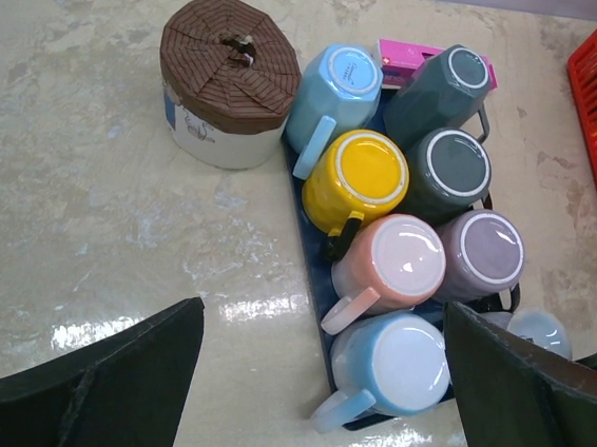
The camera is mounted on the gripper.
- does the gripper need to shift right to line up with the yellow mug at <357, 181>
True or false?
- True
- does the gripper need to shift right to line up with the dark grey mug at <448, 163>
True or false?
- True
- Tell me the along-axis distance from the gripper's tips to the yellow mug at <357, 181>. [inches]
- 8 in.
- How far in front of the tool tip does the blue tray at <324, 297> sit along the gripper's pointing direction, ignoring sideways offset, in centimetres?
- 15 cm.
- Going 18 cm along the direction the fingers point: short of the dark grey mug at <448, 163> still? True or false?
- True
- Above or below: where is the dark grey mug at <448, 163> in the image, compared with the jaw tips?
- Above.
